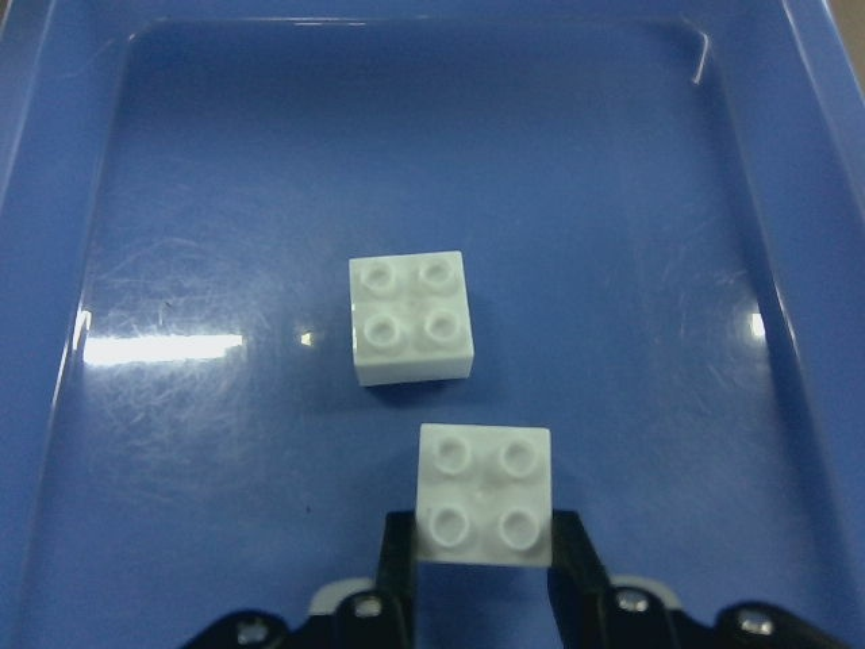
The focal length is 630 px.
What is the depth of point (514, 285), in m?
0.20
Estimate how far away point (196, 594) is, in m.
0.16
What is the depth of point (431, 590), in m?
0.16
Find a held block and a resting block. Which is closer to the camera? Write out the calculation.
Held block: pixel (485, 494), depth ~ 14.6 cm
Resting block: pixel (412, 318), depth ~ 16.8 cm
Depths: 14.6 < 16.8
Closer to the camera: held block
